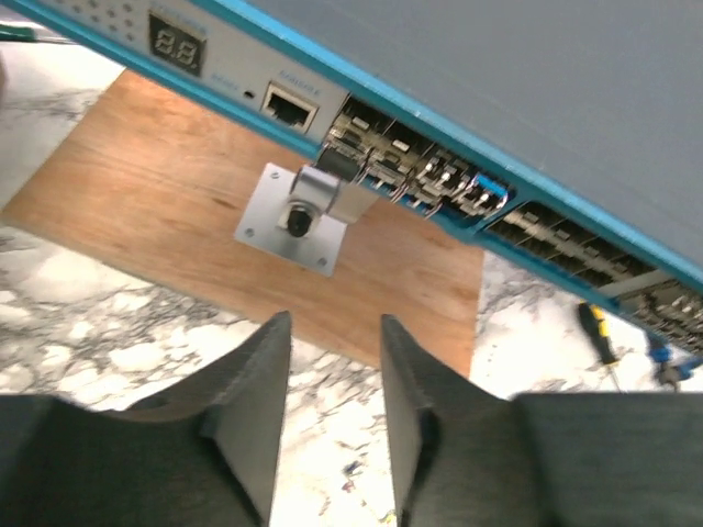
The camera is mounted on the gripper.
How far must the end effector move forward until its tips are level with the metal bracket in cm? Answer: 20.1
The metal bracket, left of the hand or right of it? Answer: left
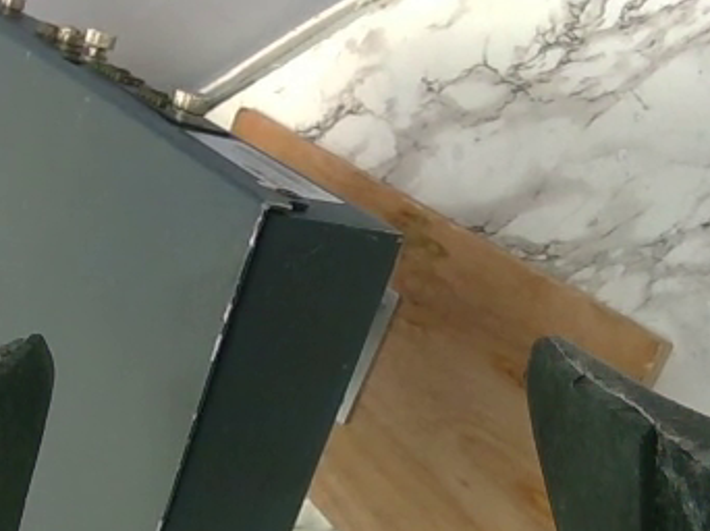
How far must the end effector move forward until its tips are level with the wooden board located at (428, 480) in cm? Answer: 13.2
The wooden board, left of the hand or right of it? Answer: right
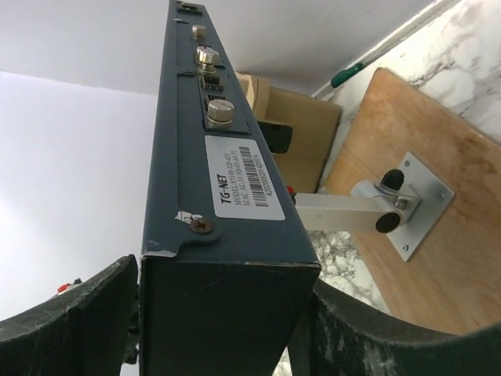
How far must the end effector move forward until its tips are level with the wooden board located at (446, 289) in cm? Answer: 8.9
The wooden board, left of the hand or right of it? Answer: right
